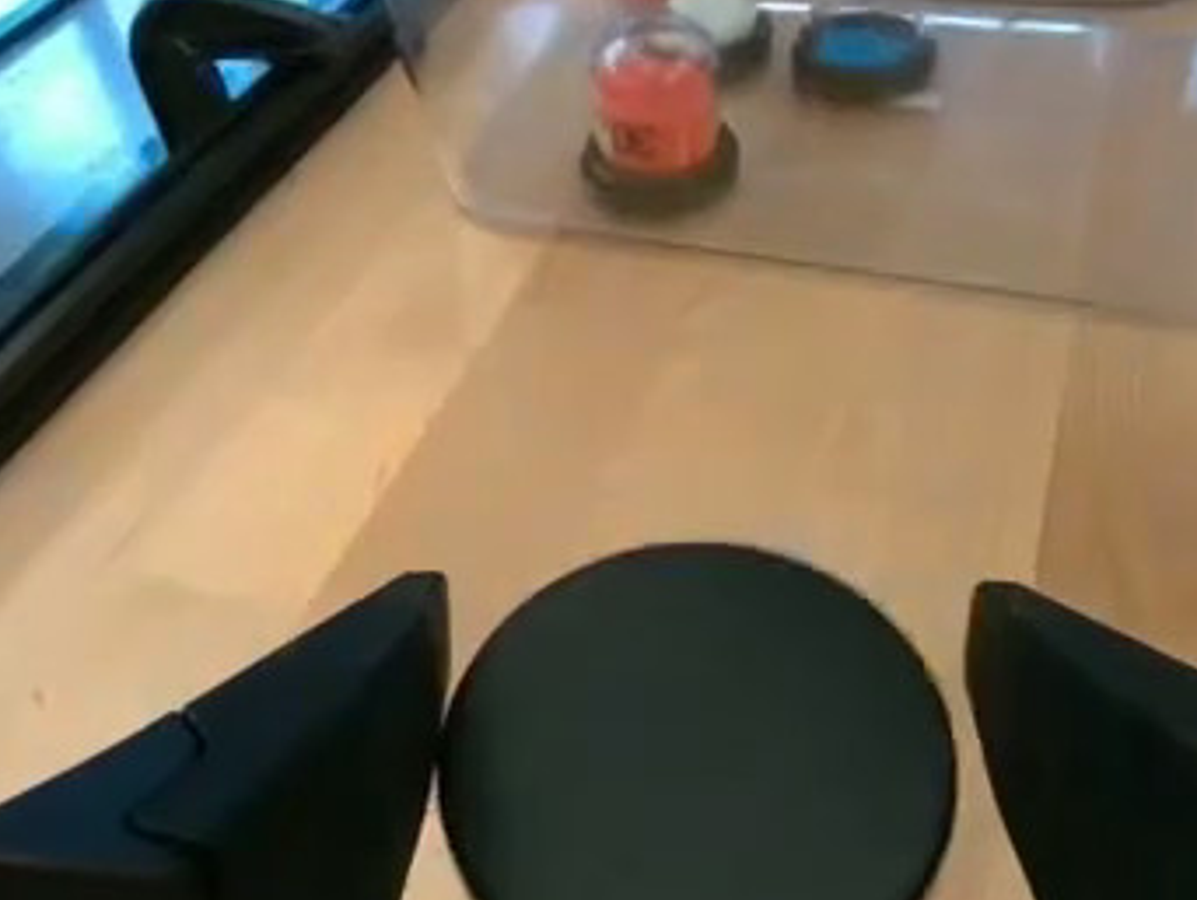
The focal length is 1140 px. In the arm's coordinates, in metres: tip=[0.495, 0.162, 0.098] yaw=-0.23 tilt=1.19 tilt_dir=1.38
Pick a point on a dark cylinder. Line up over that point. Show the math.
Dark cylinder: at (694, 740)
Where the gripper would land: (703, 625)
Error right in the picture ≈ -0.002 m
Error up in the picture ≈ -0.013 m
Picture right, in the arm's axes = (cos(yaw), sin(yaw)) = (cos(-0.23), sin(-0.23)) = (0.974, -0.228)
Picture up, in the arm's axes = (-sin(yaw), cos(yaw)) = (0.228, 0.974)
Move = error right × picture right + error up × picture up = -0.002 × (0.974, -0.228) + (-0.013) × (0.228, 0.974) = (-0.005, -0.012) m
Target = tip + move = (0.495, 0.162) + (-0.005, -0.012) = (0.490, 0.150) m
Distance to move = √((-0.005)² + (-0.012)²) = 0.013 m
Already lined up (within 0.02 m)? 0.013 < 0.02, so yes
